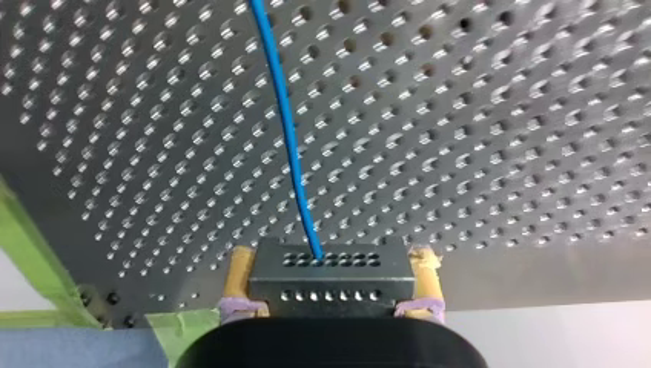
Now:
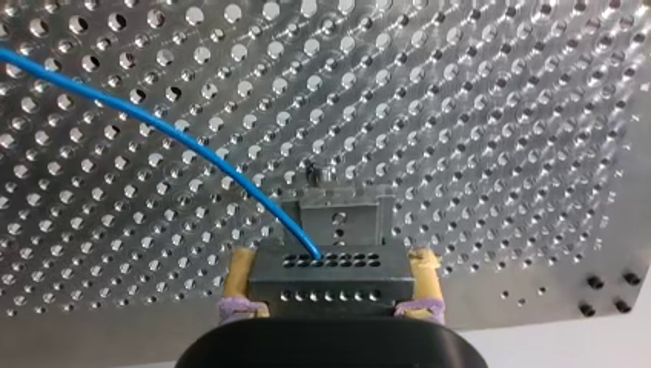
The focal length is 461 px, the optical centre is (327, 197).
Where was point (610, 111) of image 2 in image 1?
out of view
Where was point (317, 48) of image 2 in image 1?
out of view
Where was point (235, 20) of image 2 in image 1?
out of view
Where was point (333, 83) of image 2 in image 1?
out of view
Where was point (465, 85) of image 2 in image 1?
out of view
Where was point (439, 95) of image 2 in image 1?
out of view
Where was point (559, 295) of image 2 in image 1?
out of view
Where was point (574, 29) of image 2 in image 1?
out of view
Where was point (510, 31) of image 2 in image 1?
out of view
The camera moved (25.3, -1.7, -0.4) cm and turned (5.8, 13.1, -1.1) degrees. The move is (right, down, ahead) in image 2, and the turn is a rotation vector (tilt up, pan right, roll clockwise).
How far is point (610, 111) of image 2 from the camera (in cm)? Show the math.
Match in image 1: out of view, so can't triangulate
Depth ≈ 31.4 cm
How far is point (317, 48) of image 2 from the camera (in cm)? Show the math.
Match in image 1: out of view, so can't triangulate
Depth ≈ 27.5 cm
